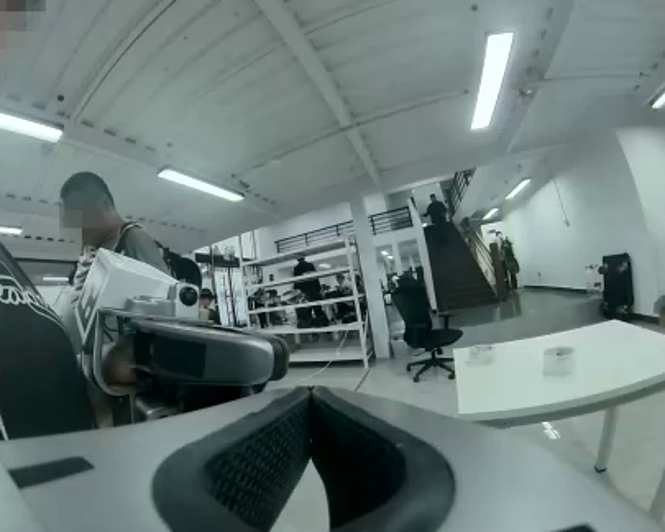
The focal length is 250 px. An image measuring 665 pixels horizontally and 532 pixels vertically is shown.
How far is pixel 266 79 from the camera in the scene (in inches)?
58.72

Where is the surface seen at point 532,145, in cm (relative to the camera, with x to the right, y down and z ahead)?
(272.2, -161.0, 264.8)

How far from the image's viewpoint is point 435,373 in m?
2.35

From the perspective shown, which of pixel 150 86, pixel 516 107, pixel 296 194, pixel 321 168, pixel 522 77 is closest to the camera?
pixel 150 86

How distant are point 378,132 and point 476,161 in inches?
59.62

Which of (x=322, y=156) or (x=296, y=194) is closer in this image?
(x=322, y=156)

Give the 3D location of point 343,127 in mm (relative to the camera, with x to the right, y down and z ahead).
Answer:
(109, -1216, 2001)

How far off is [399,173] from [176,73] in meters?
2.83

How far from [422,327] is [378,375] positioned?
0.75 metres

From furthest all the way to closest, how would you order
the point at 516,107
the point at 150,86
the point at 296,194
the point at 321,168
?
the point at 296,194 → the point at 321,168 → the point at 516,107 → the point at 150,86

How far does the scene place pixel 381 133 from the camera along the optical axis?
2.43 m

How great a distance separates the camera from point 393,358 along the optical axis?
3.06 meters

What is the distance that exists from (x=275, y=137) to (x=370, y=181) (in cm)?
161.8

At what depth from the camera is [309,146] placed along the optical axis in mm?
2474

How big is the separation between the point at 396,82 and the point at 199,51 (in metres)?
1.48

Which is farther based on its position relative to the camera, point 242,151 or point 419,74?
point 242,151

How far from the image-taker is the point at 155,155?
6.280 ft

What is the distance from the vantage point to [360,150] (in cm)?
245.4

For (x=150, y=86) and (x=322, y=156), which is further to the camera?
(x=322, y=156)

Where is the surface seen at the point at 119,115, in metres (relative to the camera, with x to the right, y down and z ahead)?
(-1.619, -1.151, 1.336)

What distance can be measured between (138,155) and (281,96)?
1384mm

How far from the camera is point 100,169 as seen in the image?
1.81 meters

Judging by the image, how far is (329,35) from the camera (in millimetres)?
1207
